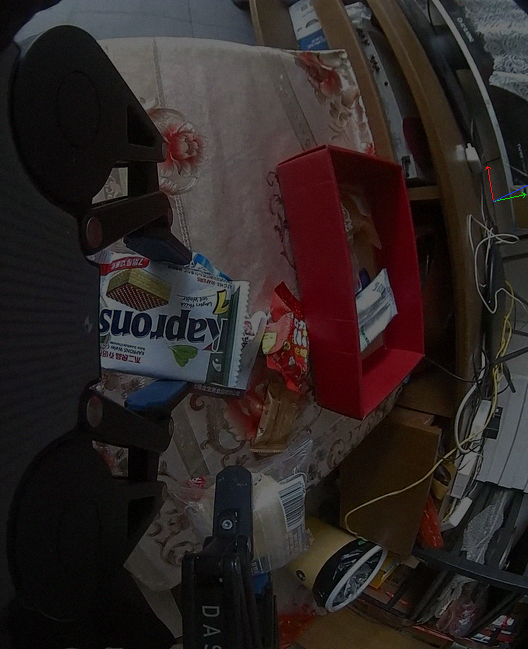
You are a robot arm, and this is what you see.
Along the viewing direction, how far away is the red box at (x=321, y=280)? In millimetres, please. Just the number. 293
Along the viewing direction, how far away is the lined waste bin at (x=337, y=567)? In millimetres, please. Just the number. 572
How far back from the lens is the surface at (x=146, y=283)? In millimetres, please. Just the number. 133
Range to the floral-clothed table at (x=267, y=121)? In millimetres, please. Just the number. 275
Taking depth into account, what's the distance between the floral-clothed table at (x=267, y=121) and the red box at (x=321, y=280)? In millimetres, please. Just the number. 184
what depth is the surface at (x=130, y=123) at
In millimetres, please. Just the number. 68
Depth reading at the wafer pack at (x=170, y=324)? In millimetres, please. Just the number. 138
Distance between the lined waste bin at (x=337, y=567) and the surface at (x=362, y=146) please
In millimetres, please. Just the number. 915
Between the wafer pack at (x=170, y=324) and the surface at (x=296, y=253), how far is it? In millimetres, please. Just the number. 203
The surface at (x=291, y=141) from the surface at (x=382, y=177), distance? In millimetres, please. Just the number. 149
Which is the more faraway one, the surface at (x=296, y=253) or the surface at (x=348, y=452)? surface at (x=348, y=452)
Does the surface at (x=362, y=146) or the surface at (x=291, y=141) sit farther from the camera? surface at (x=362, y=146)
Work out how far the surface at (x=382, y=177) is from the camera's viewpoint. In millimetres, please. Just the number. 360
